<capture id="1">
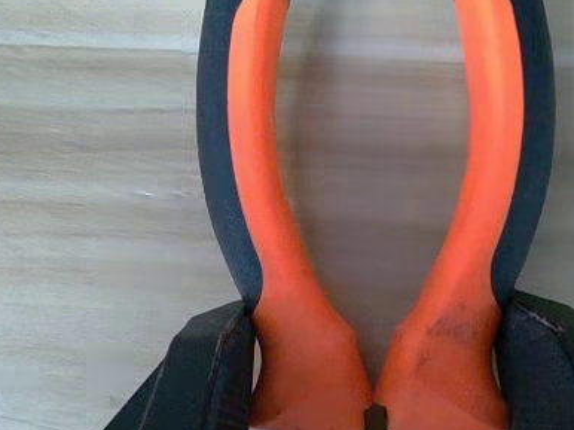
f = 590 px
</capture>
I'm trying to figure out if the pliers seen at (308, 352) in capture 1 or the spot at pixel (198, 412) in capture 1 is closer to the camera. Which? The spot at pixel (198, 412) in capture 1.
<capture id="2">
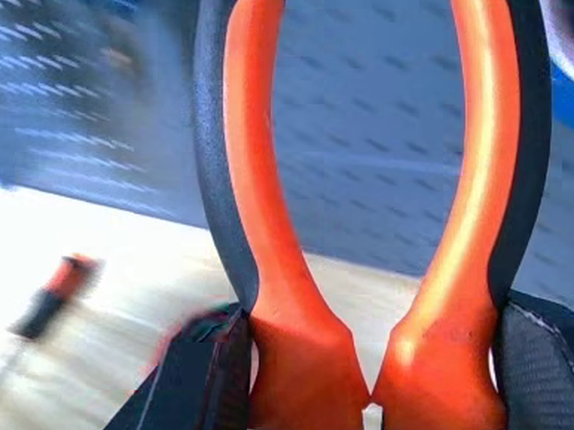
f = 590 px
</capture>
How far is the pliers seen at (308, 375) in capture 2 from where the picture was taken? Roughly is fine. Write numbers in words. Nine centimetres.
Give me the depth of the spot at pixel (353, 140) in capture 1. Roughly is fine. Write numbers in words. Eleven centimetres.
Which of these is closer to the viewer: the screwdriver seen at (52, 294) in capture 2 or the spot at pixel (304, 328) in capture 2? The spot at pixel (304, 328) in capture 2.
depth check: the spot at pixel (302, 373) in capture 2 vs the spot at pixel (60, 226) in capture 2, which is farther The spot at pixel (60, 226) in capture 2.
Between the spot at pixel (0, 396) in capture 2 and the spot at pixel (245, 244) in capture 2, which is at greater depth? The spot at pixel (0, 396) in capture 2.
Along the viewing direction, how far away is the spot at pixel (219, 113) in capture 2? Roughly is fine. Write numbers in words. Nine centimetres.
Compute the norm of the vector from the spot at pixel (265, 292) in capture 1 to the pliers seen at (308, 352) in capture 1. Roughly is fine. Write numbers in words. One centimetre.
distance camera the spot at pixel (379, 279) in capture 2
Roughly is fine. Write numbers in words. Thirty-nine centimetres.
